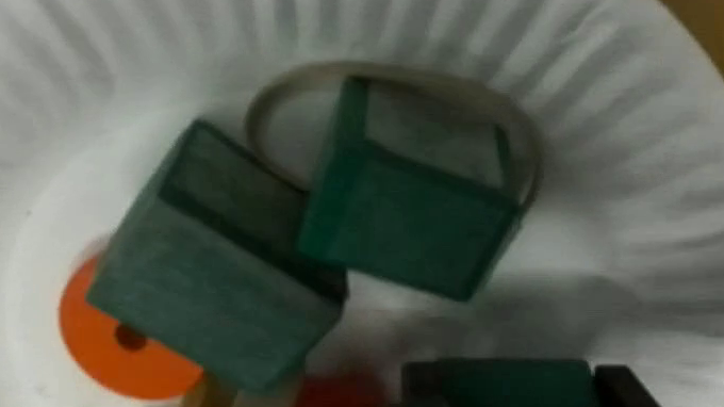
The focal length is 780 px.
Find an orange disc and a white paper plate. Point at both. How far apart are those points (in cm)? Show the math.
Orange disc: pixel (120, 358), depth ≈ 18.7 cm
White paper plate: pixel (12, 63), depth ≈ 14.7 cm
Gap in the image plane ≈ 5.9 cm
Depth gap = 18.7 - 14.7 = 4.0 cm
Distance = √(gap in the image plane² + depth gap²) = √(5.9² + 4.0²) = 7.1 cm
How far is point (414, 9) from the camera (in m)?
0.141
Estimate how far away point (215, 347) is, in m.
0.148
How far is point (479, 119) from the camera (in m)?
0.155
